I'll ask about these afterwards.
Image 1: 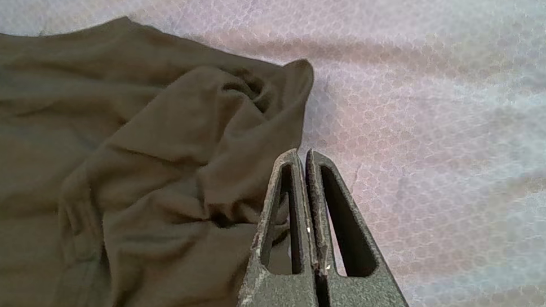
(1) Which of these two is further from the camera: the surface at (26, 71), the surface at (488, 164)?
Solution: the surface at (26, 71)
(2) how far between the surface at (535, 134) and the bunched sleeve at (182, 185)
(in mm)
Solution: about 217 millimetres
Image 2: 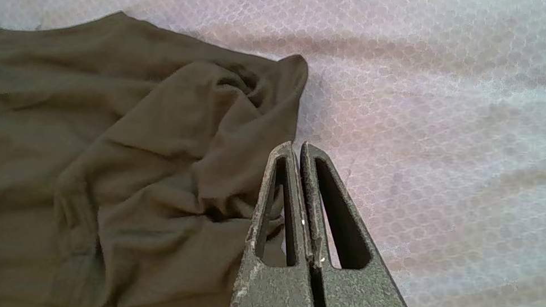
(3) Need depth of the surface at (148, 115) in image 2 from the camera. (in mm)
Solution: about 234 millimetres
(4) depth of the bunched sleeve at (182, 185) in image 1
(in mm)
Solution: about 234 millimetres
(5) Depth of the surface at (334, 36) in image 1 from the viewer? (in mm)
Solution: about 240 millimetres
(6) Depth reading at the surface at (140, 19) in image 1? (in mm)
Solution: about 284 millimetres
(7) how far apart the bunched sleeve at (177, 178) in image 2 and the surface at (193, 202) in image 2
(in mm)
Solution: about 22 millimetres
